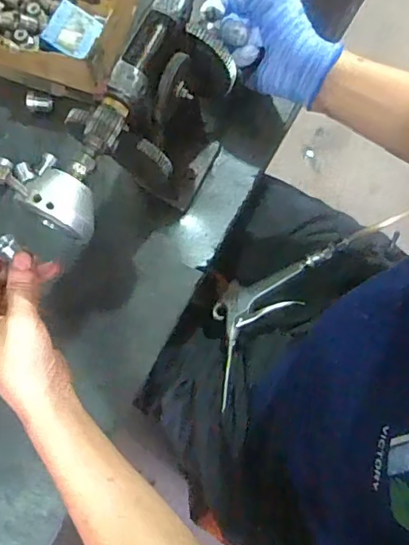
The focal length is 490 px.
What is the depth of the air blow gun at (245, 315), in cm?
59.3
